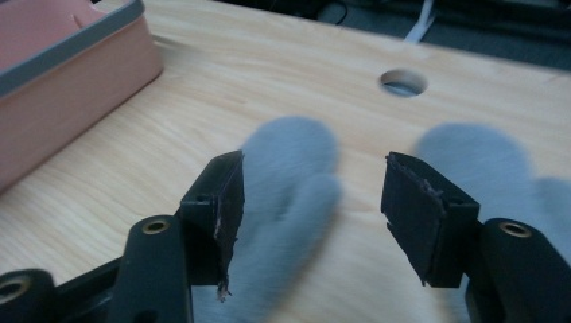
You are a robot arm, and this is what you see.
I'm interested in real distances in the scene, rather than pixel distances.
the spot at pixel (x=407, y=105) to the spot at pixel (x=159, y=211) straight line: 258 millimeters.
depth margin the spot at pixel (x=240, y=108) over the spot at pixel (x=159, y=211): 74 millimeters.
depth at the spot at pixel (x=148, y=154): 284 millimeters.
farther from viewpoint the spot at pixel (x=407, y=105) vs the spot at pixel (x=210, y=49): The spot at pixel (x=210, y=49).
